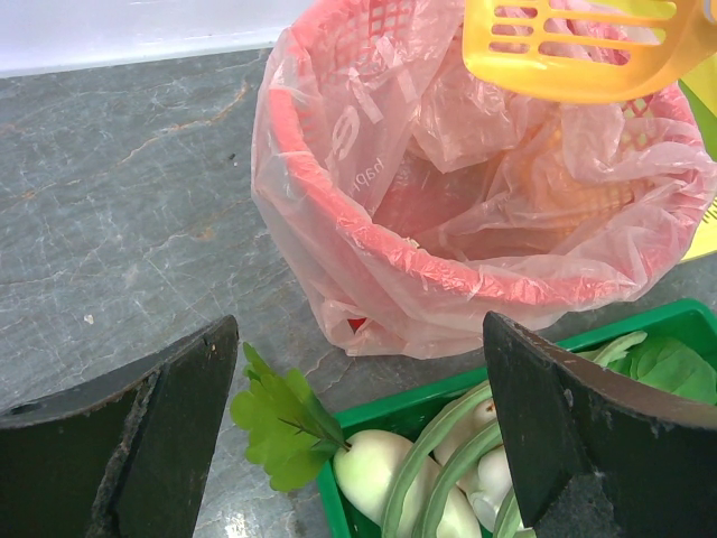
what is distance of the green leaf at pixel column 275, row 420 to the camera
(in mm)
253
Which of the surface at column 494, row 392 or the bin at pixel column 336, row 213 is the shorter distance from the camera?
surface at column 494, row 392
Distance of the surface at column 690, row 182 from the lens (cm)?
23.0
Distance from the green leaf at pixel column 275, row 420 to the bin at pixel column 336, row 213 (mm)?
131
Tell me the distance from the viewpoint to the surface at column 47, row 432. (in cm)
6.3
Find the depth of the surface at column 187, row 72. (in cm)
53.2
